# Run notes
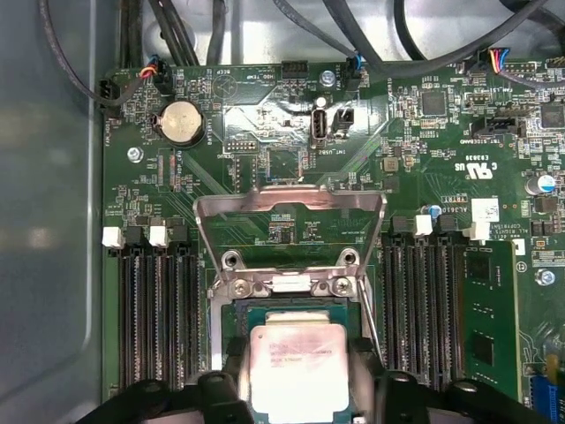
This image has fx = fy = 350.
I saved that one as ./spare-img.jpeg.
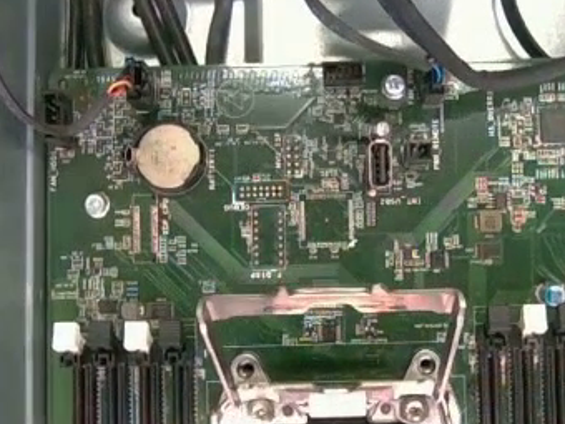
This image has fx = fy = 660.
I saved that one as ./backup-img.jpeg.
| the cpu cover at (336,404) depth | 20 centimeters |
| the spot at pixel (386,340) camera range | 20 centimeters |
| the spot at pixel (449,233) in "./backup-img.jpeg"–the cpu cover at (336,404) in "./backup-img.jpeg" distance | 6 centimeters |
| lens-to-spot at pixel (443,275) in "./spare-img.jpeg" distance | 16 centimeters |
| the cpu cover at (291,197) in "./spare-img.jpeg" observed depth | 17 centimeters |
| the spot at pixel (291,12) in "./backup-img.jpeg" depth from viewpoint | 23 centimeters |
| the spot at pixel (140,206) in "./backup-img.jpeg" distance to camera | 21 centimeters |
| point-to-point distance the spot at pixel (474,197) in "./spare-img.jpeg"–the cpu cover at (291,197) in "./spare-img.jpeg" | 9 centimeters |
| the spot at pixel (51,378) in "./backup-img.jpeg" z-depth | 21 centimeters |
